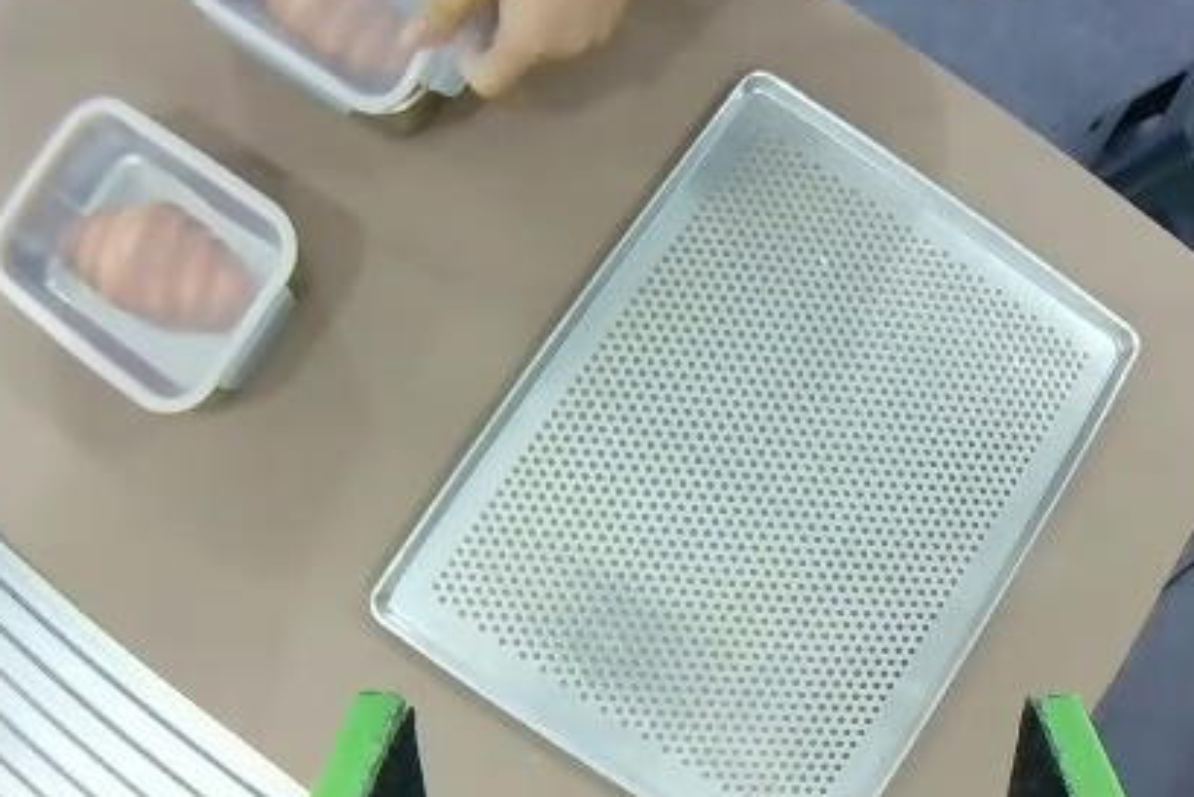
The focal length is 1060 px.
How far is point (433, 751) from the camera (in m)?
0.57
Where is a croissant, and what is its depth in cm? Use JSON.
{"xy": [147, 258], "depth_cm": 54.8}
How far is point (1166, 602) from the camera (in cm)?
154.7
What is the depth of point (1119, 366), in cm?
64.0
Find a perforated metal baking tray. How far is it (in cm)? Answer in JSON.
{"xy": [725, 541], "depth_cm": 60.6}
